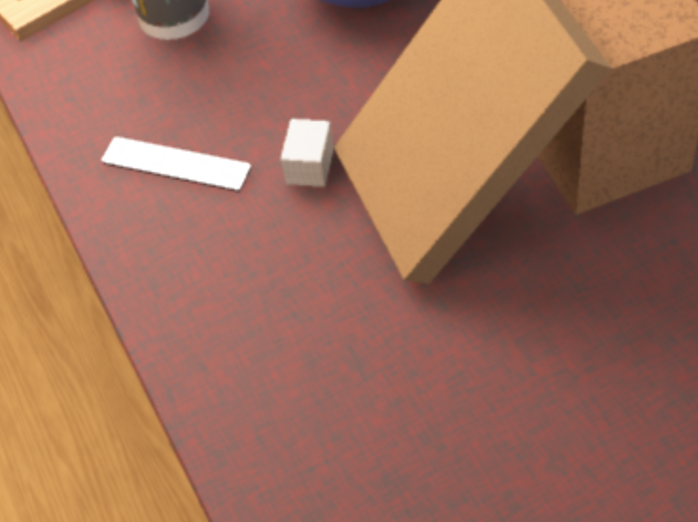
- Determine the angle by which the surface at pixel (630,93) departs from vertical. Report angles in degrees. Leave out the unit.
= 0
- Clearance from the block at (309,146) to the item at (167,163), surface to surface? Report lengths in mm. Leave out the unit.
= 33
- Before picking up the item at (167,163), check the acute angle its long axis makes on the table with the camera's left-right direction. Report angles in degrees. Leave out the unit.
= 18
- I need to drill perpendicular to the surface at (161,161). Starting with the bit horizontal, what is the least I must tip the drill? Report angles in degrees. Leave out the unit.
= 88
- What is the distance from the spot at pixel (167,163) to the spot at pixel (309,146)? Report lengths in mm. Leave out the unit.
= 127
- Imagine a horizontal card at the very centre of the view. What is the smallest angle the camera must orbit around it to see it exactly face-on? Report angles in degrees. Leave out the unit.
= 36
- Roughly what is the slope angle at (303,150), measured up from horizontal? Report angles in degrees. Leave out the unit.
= 2
